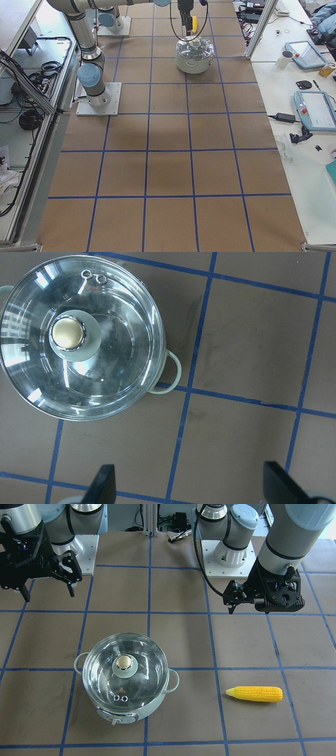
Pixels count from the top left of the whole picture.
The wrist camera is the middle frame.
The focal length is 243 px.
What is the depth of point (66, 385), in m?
0.42
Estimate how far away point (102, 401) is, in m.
0.39
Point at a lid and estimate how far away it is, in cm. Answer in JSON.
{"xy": [105, 368], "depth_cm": 44.0}
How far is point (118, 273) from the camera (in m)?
0.36
